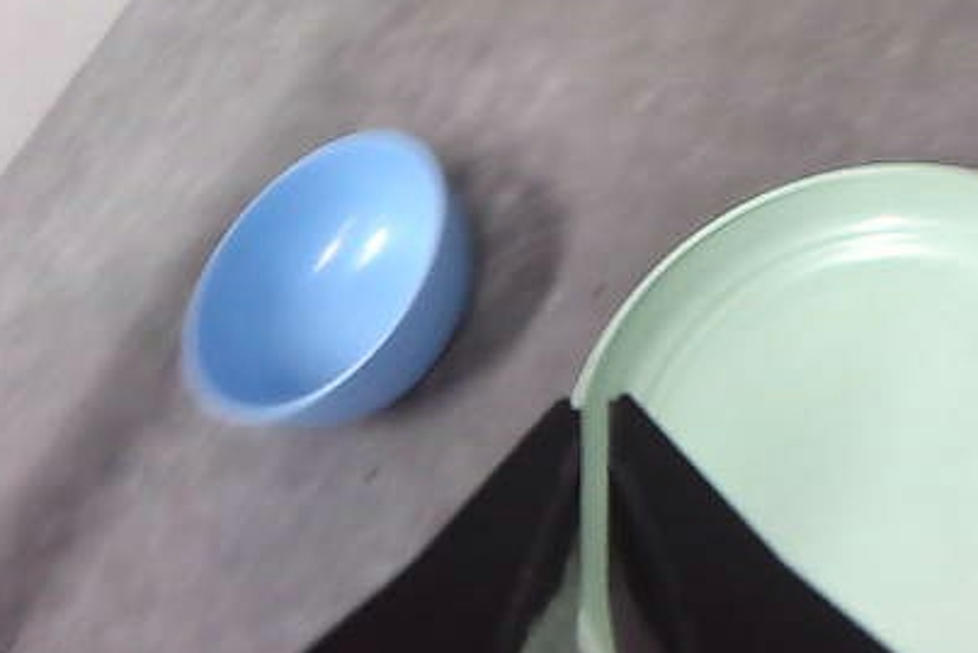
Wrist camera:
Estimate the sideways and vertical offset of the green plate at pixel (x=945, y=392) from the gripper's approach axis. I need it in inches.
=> 4.4 right; 4.6 down
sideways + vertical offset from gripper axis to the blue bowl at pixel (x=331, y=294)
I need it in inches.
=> 4.7 left; 6.5 down
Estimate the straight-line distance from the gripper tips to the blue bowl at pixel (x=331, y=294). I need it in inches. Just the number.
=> 16.0
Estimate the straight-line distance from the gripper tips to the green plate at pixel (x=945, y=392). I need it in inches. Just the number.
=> 9.9
